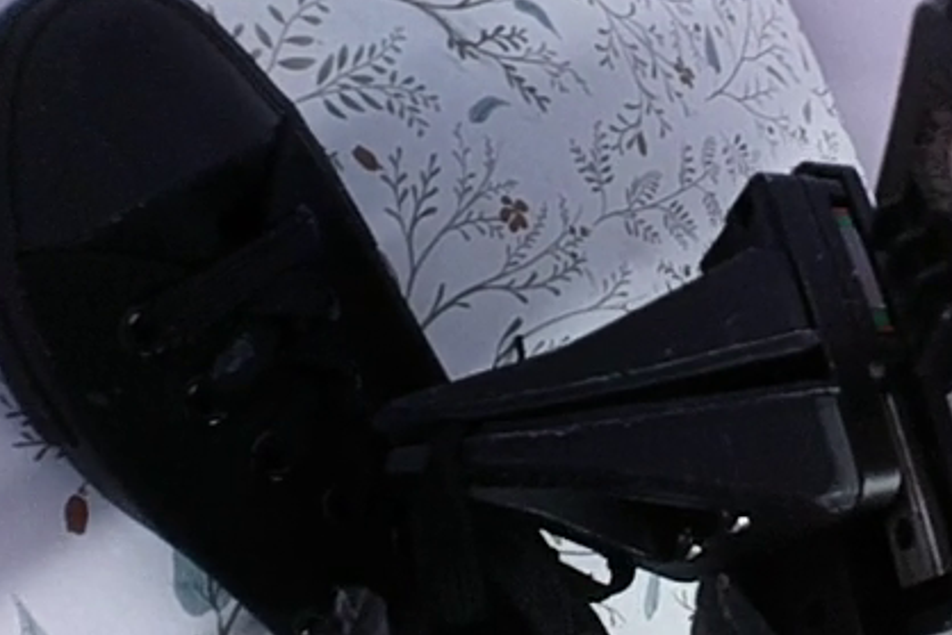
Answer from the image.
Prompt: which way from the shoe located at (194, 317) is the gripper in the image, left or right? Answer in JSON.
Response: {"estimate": "right"}

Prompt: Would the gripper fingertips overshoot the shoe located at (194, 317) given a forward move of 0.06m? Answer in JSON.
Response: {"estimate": true}

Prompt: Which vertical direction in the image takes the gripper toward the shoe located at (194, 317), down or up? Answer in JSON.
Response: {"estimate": "up"}

